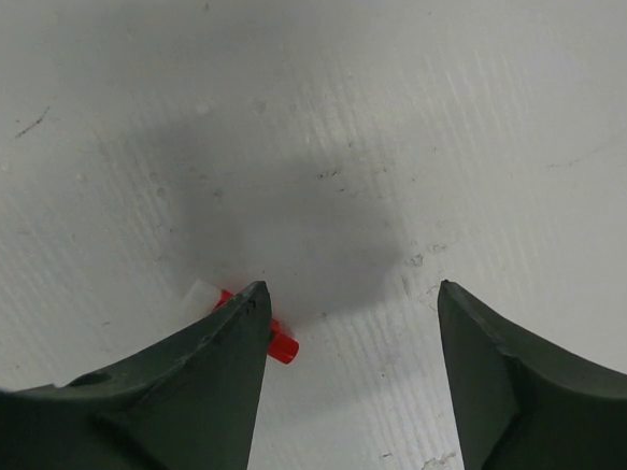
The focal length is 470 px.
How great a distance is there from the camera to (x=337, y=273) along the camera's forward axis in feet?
0.561

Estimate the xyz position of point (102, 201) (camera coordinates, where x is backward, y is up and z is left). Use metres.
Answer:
(-0.156, 0.011, 0.067)

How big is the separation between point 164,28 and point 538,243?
6.09 inches

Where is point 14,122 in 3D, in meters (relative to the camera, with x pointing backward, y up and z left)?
(-0.147, 0.034, 0.089)

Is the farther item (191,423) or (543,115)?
(543,115)

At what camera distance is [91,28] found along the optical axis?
0.144 metres

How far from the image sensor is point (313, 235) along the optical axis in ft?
0.547

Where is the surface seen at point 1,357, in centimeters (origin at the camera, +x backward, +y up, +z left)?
(-16.3, -4.1, 10.2)

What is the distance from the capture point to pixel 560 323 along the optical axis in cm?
18.9

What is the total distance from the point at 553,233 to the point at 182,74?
0.149 metres

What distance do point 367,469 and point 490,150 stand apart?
5.51 inches

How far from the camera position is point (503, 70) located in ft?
0.529

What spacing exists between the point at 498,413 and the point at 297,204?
0.100 meters

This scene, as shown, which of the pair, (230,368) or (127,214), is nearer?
(230,368)

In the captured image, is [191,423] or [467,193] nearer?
[191,423]

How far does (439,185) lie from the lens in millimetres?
168

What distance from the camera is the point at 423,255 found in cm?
17.4

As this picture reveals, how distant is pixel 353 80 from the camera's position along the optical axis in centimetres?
15.6

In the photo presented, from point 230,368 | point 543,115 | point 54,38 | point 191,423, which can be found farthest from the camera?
point 543,115

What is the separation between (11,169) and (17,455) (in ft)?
0.423

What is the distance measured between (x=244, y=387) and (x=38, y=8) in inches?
4.83

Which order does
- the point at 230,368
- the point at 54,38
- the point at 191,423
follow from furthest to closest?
the point at 54,38 → the point at 230,368 → the point at 191,423

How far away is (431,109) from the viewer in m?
0.161
